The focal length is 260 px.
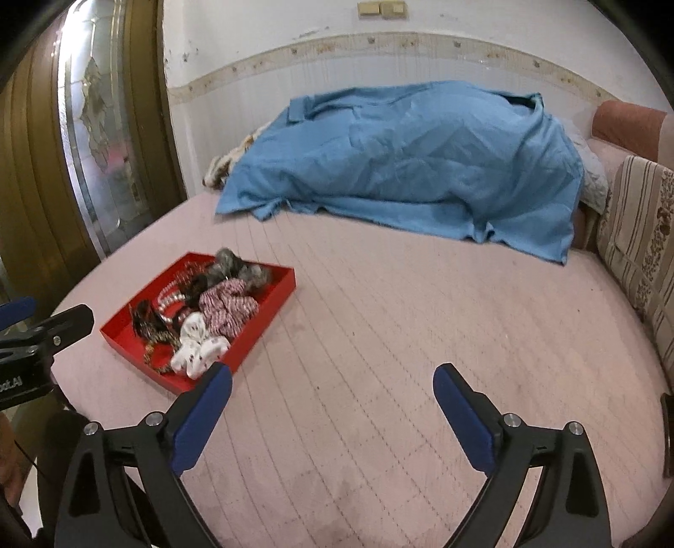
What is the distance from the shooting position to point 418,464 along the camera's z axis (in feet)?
0.595

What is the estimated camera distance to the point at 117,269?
0.491 m

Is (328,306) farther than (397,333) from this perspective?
Yes

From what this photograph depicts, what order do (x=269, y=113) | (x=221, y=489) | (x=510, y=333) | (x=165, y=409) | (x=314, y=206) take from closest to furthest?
(x=221, y=489)
(x=165, y=409)
(x=510, y=333)
(x=314, y=206)
(x=269, y=113)

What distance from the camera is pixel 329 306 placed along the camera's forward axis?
1.186 feet

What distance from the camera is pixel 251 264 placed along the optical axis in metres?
0.388

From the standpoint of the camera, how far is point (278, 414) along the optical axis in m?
0.233

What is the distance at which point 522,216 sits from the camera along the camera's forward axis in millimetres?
481

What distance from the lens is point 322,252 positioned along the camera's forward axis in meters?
0.478

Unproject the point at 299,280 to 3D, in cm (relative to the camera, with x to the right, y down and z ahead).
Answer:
(-5.3, -1.7, 41.3)

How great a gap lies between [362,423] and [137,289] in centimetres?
47.6

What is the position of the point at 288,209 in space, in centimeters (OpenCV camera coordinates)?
(-11.7, -21.9, 66.9)

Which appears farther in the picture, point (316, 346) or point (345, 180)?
point (345, 180)

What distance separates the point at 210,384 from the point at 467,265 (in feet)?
1.479

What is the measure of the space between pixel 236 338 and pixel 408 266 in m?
0.302

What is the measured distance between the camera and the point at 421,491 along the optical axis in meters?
0.160

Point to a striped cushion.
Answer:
[640, 253]

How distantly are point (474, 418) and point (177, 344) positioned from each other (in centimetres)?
30.7
